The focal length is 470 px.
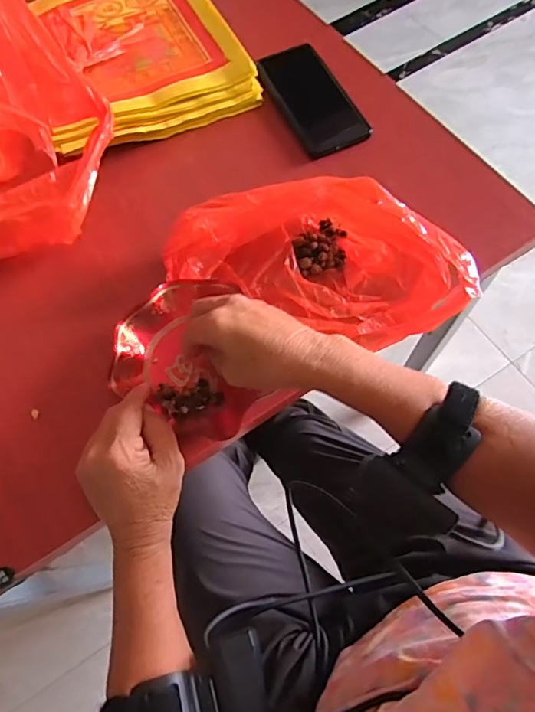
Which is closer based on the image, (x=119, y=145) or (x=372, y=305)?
(x=372, y=305)

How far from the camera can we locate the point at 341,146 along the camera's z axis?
20.16 inches

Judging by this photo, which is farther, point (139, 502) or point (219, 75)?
point (219, 75)

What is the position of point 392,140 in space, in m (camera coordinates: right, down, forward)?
(0.136, -0.234, 0.511)

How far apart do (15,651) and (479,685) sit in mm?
863

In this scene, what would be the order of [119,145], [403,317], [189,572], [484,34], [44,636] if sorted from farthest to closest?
[484,34] → [44,636] → [119,145] → [189,572] → [403,317]

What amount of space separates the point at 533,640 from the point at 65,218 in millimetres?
475

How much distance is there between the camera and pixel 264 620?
0.422 meters

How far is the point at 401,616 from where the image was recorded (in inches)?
15.21

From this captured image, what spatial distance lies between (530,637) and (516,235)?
34.9 cm

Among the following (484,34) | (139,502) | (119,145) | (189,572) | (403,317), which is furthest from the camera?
(484,34)

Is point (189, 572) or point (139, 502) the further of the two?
point (189, 572)

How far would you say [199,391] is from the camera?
0.406 m

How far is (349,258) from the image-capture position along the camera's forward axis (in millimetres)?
452

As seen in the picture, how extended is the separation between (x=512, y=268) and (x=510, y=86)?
1.751ft

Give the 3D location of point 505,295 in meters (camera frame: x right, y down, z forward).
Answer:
(0.526, -0.133, 1.039)

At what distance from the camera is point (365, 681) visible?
34.1 cm

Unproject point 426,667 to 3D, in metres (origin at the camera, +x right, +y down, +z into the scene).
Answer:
(0.109, 0.213, 0.321)

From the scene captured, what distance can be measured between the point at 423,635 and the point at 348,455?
0.784ft

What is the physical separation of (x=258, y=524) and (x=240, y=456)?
0.137 m

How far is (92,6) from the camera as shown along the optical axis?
57.6 centimetres

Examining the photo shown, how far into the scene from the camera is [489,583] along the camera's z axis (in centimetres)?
38.4

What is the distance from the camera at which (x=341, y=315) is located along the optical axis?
42.2cm
